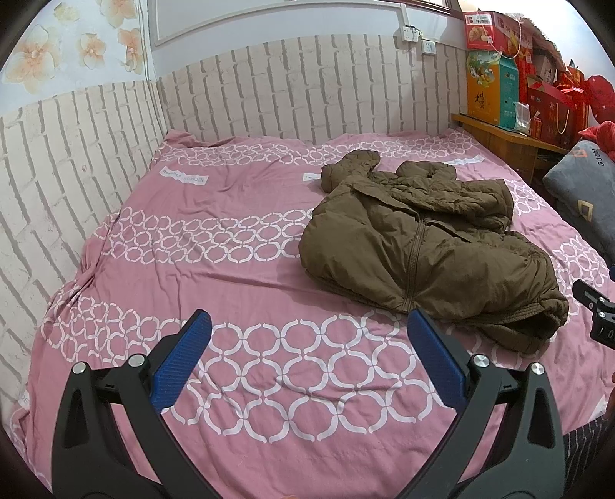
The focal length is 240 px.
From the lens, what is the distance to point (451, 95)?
105.4 centimetres

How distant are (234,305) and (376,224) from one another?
302mm

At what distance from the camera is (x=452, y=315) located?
0.953ft

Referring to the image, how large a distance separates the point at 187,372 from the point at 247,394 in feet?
0.817

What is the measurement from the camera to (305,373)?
0.299m

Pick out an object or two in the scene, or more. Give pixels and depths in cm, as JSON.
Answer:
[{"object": "brown padded jacket", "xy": [427, 246], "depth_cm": 35.5}, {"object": "pink patterned bed", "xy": [231, 250], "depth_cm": 52.9}]

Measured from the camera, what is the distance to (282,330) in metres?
0.361

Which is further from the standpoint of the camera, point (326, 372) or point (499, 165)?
point (499, 165)

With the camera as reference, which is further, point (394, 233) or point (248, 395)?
point (394, 233)

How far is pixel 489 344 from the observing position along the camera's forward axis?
10.55 inches

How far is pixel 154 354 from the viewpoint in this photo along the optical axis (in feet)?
0.236

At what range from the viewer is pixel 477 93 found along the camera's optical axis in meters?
0.920

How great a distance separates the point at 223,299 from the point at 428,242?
1.247 feet

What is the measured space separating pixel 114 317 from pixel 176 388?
1.610 feet

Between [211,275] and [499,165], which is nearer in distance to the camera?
[211,275]

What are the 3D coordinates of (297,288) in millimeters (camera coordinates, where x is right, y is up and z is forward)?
(-17, -75, 423)

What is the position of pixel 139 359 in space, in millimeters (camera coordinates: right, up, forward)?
(-63, -42, 64)

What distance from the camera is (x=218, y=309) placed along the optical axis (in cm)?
40.1
